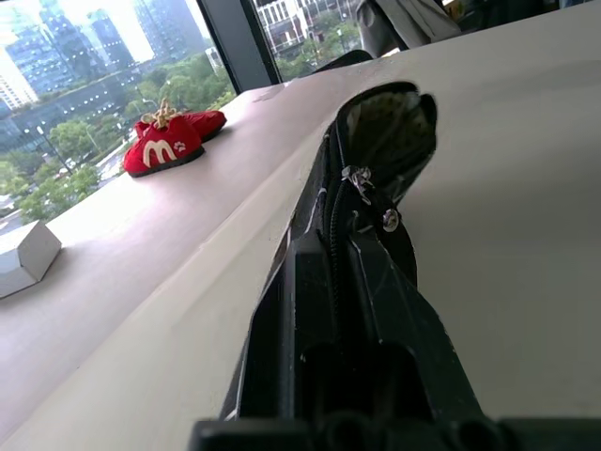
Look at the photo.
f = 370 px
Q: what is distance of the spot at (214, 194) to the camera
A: 37.8 centimetres
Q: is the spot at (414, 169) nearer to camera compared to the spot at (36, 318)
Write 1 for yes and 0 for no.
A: 1
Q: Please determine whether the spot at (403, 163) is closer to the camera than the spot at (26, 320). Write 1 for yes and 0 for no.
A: 1
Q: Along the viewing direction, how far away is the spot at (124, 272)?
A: 31.0 centimetres
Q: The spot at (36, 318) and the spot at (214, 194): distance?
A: 18.3 centimetres
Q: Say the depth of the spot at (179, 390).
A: 19.0 centimetres
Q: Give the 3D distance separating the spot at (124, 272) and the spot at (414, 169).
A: 25.4 centimetres
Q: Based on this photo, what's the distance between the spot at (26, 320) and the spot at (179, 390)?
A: 19.3 centimetres
